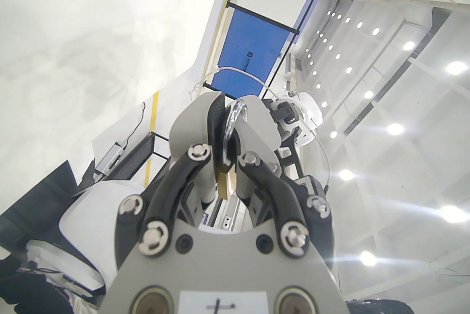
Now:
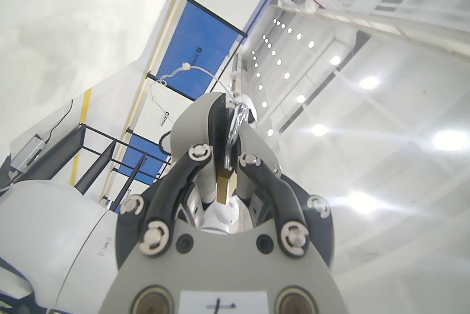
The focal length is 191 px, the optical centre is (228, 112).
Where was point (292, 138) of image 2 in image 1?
[360, 140]
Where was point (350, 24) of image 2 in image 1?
[422, 2]
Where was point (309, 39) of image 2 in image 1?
[373, 26]
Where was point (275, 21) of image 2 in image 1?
[330, 13]
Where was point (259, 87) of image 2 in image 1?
[316, 86]
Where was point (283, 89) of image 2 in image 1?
[346, 85]
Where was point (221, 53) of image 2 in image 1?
[272, 55]
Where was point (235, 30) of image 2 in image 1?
[286, 28]
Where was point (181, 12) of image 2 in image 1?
[230, 21]
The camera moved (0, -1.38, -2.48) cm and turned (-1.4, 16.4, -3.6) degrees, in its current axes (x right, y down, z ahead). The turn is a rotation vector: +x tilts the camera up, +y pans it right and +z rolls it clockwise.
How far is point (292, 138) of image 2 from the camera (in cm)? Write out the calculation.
Match in image 1: (360, 140)
Lens distortion: small
Corrected for the turn = (360, 140) rotated by (1.4, -16.4, 3.6) degrees = (289, 137)
Parallax in x = 289 - 292 = -3 px, too small to triangulate
Estimated depth ≈ 888.3 cm
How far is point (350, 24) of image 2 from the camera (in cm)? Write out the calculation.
Match in image 1: (422, 2)
Lens distortion: too large to triangulate
Estimated depth ≈ 810.7 cm
